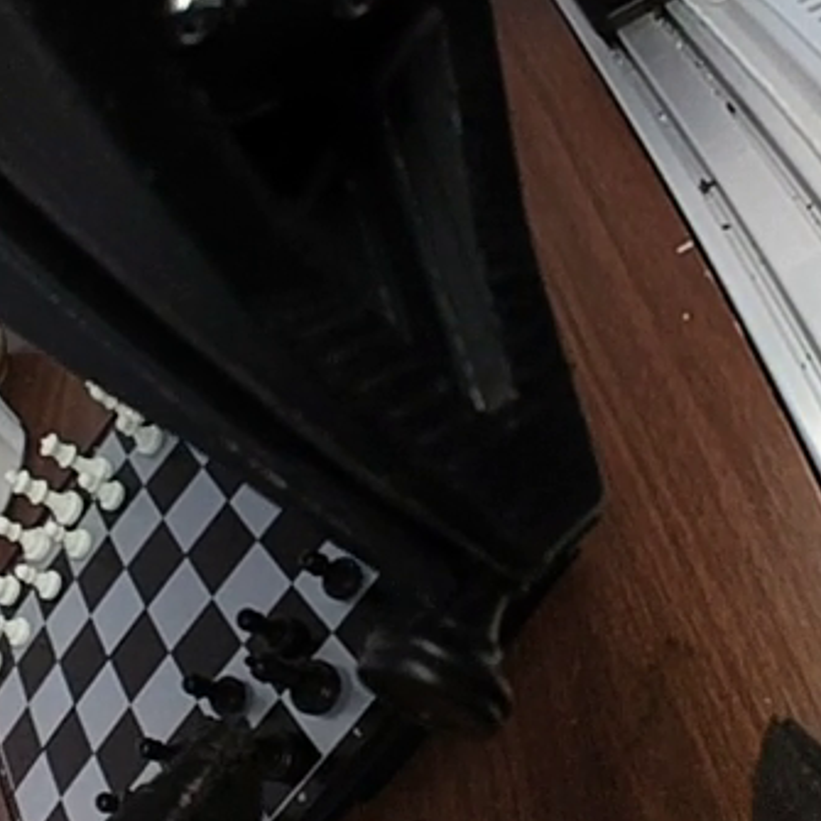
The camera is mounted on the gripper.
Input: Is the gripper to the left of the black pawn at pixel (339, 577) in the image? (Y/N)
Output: N
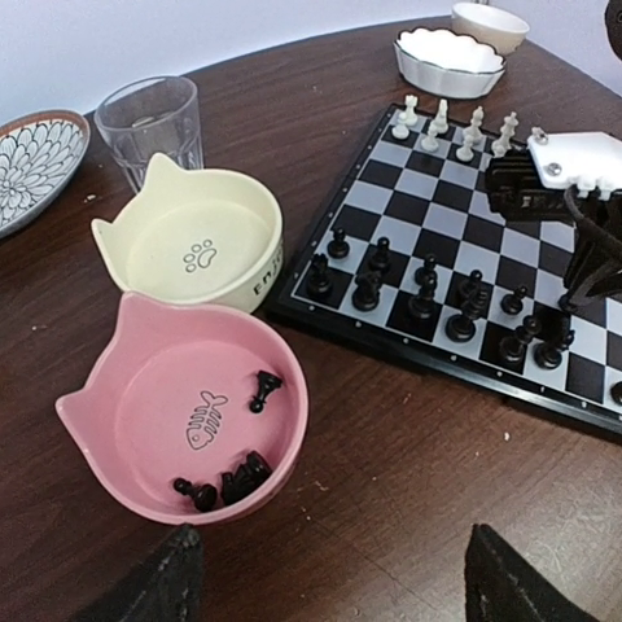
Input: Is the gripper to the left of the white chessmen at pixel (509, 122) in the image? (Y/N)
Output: Y
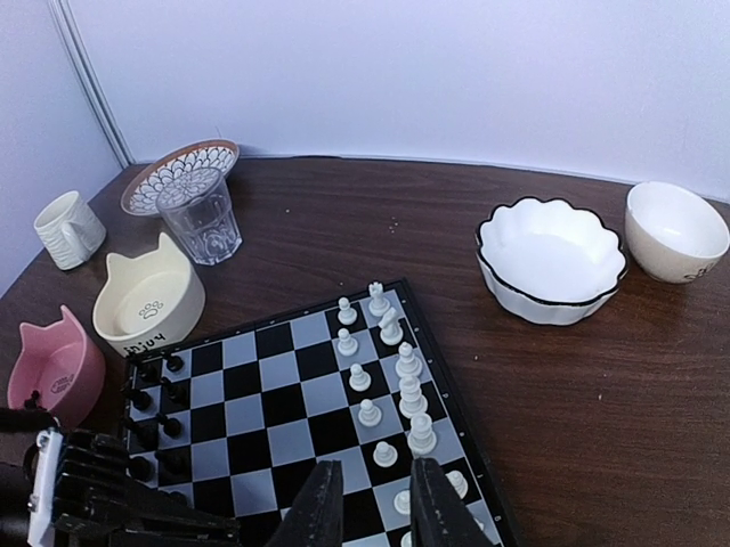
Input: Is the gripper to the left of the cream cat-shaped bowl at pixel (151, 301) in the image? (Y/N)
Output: N
